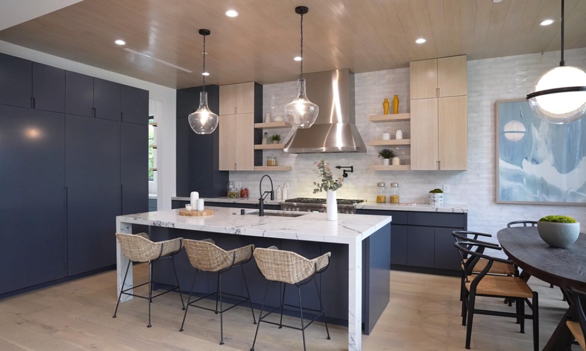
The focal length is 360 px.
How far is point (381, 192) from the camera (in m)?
5.43
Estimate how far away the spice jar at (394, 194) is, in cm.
534.0
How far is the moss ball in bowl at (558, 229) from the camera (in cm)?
263.3
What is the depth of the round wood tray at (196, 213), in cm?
374.2
